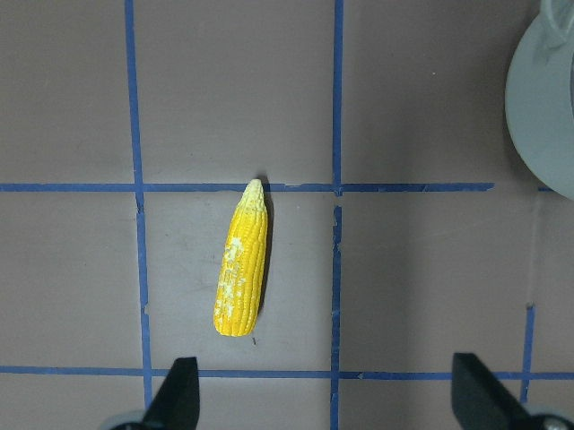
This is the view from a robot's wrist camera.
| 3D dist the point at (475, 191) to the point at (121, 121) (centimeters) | 42.7 |
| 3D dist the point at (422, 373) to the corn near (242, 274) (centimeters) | 26.4 |
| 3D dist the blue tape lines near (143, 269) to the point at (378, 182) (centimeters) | 30.7 |
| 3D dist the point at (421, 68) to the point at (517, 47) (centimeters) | 10.9 |
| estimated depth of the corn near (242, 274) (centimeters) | 46.7 |
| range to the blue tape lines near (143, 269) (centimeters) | 51.7 |
